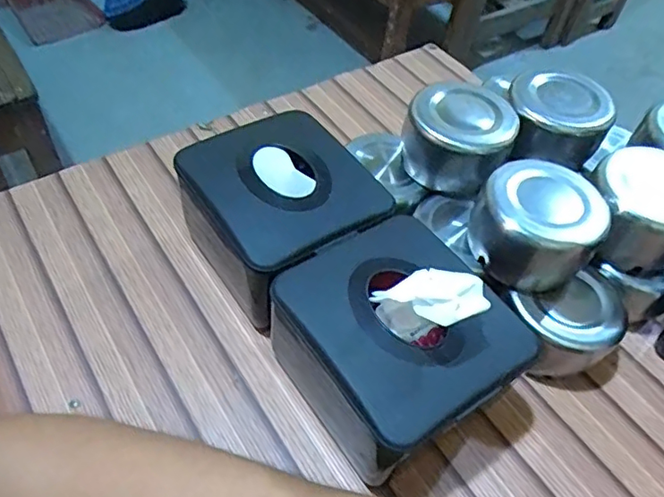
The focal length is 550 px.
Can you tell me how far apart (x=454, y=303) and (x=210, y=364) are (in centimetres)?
18.8

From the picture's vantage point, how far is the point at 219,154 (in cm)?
39.4

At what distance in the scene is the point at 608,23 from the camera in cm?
217.3

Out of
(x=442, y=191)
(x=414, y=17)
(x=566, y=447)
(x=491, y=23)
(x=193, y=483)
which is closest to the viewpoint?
(x=193, y=483)

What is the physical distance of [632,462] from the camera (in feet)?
1.217

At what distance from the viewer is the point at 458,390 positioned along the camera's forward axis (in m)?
0.293

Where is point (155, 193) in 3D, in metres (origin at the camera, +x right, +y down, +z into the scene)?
(-0.153, -0.047, 0.471)

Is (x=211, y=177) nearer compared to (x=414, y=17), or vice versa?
(x=211, y=177)

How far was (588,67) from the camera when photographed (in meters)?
2.176

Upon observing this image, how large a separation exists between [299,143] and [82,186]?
202mm

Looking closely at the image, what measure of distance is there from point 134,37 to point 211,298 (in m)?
1.888

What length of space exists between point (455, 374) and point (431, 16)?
4.898 feet

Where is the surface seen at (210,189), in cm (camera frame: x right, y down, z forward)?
(-8.5, -4.1, 38.4)

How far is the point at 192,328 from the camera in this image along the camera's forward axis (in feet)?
1.289

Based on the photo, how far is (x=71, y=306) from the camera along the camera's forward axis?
0.395 m

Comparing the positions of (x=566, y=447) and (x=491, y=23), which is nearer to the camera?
(x=566, y=447)

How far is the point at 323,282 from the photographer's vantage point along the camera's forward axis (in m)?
0.330

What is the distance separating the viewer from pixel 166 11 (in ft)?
7.226

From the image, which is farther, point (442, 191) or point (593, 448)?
point (442, 191)

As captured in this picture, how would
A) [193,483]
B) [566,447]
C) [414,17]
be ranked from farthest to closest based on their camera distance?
[414,17] → [566,447] → [193,483]

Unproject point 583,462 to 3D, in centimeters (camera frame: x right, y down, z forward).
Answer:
(16.5, 14.1, 36.6)

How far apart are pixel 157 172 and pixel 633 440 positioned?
0.424 meters

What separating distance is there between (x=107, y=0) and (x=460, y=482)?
2.098m
